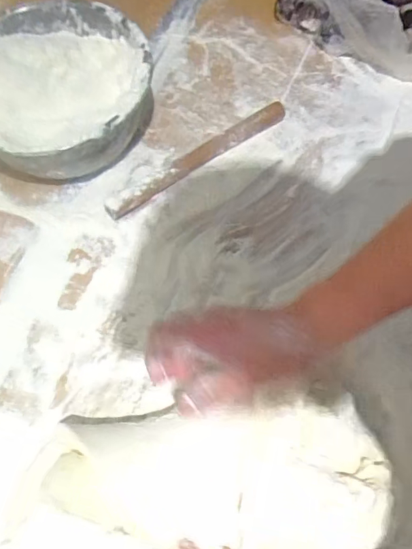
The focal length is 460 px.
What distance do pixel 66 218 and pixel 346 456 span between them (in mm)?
363

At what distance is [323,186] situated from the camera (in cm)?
54.2

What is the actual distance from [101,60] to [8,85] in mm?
105

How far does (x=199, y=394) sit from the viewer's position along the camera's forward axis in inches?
12.63

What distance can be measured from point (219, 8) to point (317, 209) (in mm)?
326

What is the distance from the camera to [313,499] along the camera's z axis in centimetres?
33.1

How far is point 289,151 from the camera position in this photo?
1.810 feet

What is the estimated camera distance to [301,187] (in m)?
0.536

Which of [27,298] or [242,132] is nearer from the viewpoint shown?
[27,298]

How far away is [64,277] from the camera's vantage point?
0.476m

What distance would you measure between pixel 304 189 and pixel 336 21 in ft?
0.783

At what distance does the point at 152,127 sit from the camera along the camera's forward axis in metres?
0.550

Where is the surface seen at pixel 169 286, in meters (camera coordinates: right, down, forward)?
(-0.038, 0.013, 0.470)

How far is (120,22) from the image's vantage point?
50.0cm

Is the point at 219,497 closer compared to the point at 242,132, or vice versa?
the point at 219,497

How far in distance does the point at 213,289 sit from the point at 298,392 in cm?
15.6

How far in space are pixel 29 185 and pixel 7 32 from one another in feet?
0.547

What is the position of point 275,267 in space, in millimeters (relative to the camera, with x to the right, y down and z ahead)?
(74, -7, 490)

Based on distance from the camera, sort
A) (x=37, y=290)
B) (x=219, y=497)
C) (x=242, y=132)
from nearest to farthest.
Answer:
(x=219, y=497) → (x=37, y=290) → (x=242, y=132)

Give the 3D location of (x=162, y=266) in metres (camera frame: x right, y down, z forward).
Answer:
(-0.046, -0.008, 0.478)

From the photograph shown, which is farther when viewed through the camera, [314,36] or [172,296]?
[314,36]

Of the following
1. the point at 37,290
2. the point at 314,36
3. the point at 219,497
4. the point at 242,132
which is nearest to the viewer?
the point at 219,497

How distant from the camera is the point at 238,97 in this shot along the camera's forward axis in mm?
576
